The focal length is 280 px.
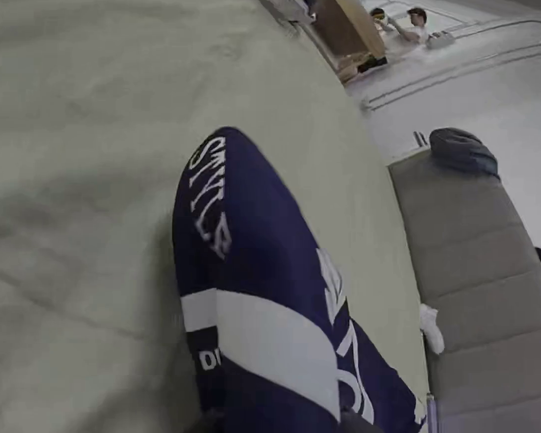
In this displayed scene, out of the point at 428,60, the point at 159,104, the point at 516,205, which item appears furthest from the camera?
the point at 428,60

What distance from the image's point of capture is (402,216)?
82.3 cm

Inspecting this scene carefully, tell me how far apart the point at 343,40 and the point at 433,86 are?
2480mm

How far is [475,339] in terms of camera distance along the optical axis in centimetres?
52.5

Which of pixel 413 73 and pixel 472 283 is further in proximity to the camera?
pixel 413 73

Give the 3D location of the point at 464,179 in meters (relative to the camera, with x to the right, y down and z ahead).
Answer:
(0.652, -0.161, 0.821)

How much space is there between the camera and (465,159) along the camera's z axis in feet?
2.665

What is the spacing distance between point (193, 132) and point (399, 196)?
3.168 feet

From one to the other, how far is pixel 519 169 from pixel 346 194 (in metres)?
2.771

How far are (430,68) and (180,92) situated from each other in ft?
12.967

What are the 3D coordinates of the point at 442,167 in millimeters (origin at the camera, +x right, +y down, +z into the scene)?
(617, -209, 912)

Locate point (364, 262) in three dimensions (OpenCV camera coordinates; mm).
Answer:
(114, 53, 326)

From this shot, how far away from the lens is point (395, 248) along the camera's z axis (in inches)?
20.90

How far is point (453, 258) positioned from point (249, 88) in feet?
2.438

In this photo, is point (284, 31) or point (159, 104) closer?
point (159, 104)

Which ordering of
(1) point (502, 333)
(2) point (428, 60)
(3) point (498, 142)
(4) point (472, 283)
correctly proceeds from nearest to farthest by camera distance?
1. (1) point (502, 333)
2. (4) point (472, 283)
3. (3) point (498, 142)
4. (2) point (428, 60)

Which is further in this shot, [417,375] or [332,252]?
[417,375]

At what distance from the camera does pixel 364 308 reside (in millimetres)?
275

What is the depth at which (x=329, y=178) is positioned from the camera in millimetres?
321

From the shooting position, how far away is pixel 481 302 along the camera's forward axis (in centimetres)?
56.7

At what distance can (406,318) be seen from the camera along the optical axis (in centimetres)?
44.9

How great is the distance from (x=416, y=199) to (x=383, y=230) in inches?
21.11

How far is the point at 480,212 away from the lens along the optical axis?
717 mm
